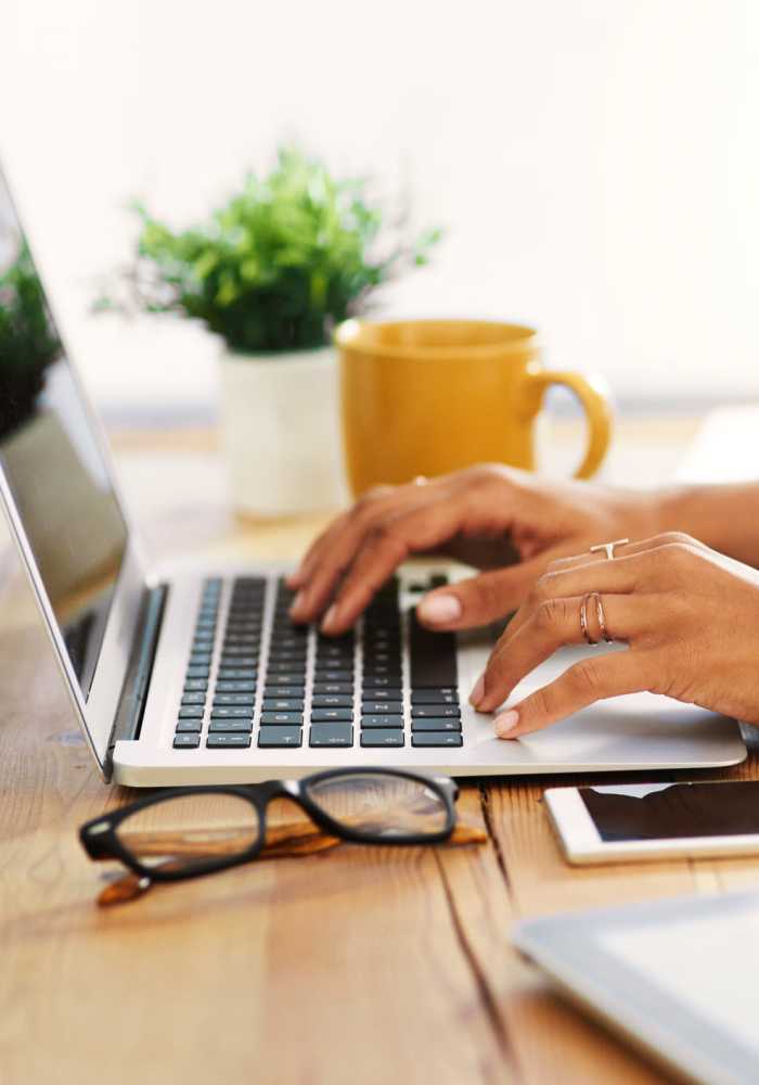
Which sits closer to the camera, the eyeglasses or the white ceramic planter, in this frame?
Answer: eyeglasses
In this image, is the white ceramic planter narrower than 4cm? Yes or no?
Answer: no
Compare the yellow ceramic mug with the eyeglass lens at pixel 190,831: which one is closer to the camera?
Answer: eyeglass lens
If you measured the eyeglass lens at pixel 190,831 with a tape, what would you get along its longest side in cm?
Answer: 4.7
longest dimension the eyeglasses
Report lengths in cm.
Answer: 12.7
